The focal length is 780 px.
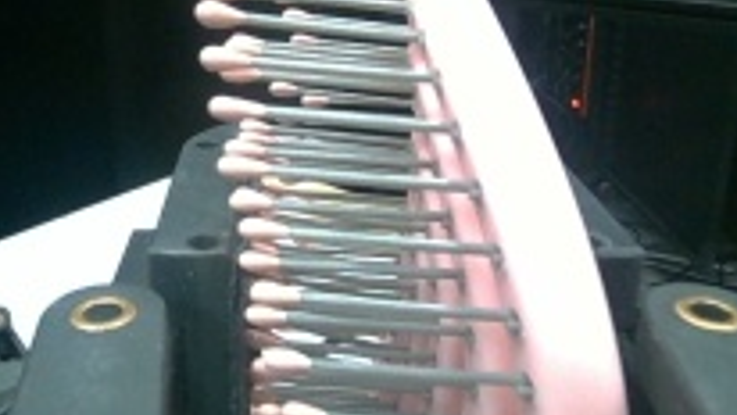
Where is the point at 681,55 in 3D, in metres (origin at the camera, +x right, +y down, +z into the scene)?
(0.685, -0.340, 1.763)

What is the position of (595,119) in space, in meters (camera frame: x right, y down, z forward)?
(0.589, -0.235, 2.095)

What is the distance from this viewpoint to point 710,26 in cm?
106.0

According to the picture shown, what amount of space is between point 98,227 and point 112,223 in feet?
0.038

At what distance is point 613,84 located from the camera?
6.710 ft

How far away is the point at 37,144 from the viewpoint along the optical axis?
1298 millimetres

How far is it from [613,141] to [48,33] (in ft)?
4.734

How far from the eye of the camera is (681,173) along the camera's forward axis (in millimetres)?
1803

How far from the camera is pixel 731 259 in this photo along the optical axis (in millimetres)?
1859

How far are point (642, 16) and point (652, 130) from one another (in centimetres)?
85.6

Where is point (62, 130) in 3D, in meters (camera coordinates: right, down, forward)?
(-0.542, -0.136, 1.325)

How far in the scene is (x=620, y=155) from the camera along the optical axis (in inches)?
81.26

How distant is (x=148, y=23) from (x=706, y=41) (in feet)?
3.774

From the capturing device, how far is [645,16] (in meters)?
1.101

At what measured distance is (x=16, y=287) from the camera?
20.12 inches

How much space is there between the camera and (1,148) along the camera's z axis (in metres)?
1.250
